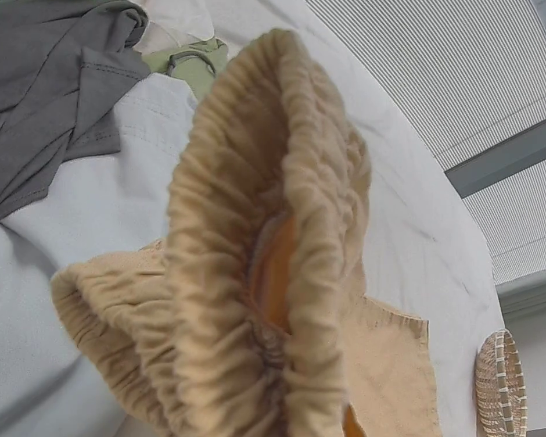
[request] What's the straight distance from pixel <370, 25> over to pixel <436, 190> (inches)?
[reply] 26.0 in
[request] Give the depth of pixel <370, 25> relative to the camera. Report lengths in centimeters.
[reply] 104.6 cm
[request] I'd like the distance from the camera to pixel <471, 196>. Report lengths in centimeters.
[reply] 132.3 cm
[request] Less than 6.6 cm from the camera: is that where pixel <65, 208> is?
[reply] No
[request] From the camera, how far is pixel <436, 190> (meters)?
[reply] 0.918 m
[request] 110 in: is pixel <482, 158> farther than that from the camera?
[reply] No
